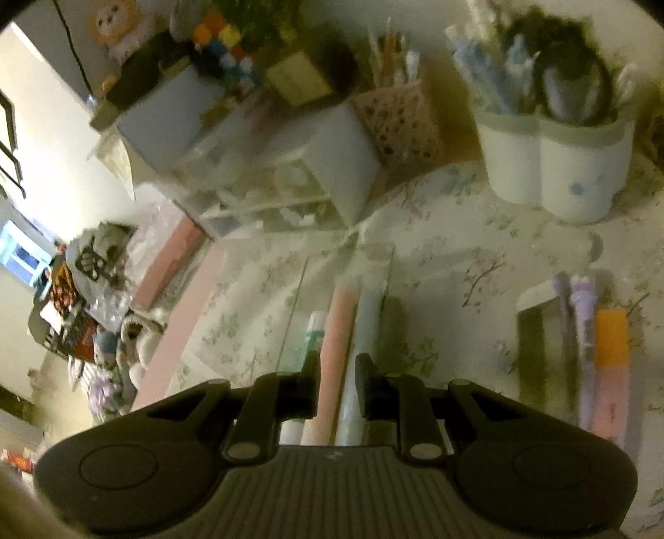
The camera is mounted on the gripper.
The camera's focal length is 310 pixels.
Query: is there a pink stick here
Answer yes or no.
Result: Yes.
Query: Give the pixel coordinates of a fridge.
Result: I can't spot any fridge.
